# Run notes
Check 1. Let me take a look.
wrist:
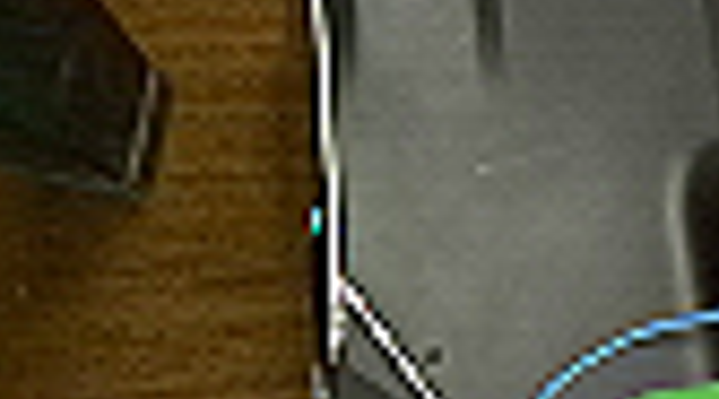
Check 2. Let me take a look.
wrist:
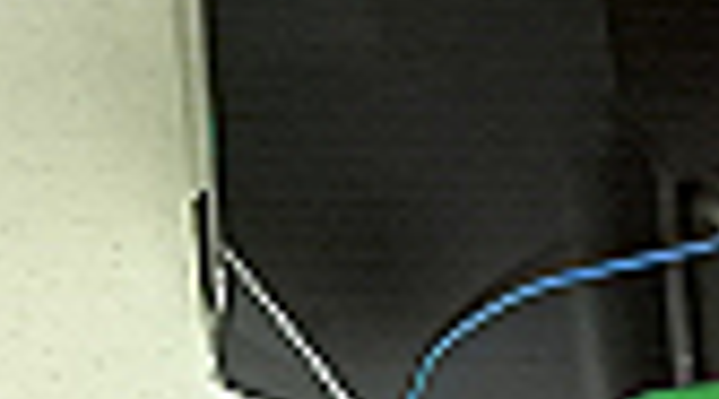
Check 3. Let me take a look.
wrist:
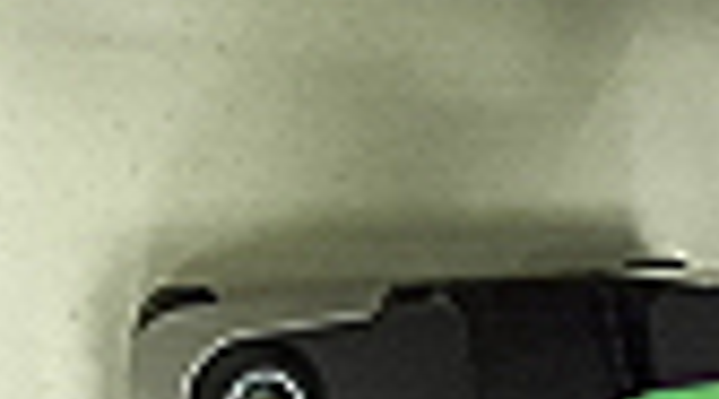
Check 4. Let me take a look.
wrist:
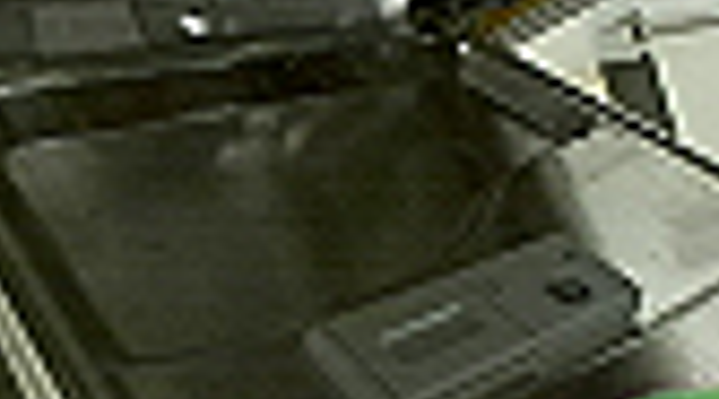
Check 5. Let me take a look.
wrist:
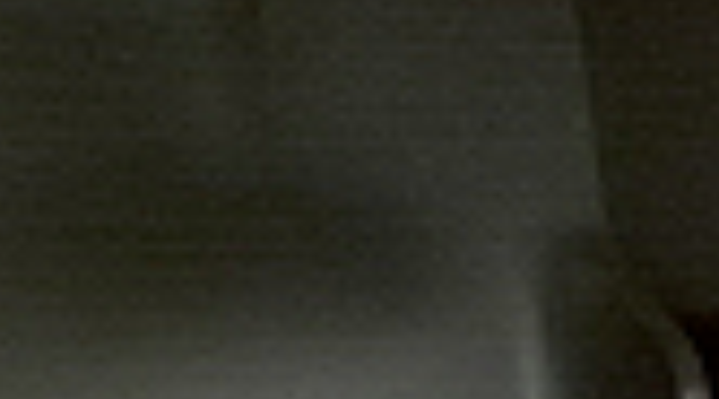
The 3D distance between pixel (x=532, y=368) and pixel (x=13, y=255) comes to 171 mm.
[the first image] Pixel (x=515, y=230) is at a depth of 414 mm.
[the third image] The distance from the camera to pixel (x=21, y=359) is 790 mm.
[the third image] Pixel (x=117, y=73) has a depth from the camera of 839 mm.
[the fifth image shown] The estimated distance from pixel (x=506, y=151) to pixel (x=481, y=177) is 15 mm.
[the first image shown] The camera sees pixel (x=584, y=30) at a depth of 444 mm.
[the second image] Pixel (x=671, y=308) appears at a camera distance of 369 mm.
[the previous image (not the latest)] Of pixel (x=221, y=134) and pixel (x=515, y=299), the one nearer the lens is pixel (x=515, y=299).
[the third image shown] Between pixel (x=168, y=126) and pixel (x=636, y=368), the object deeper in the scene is pixel (x=168, y=126).
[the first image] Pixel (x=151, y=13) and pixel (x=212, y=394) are 348 mm apart.
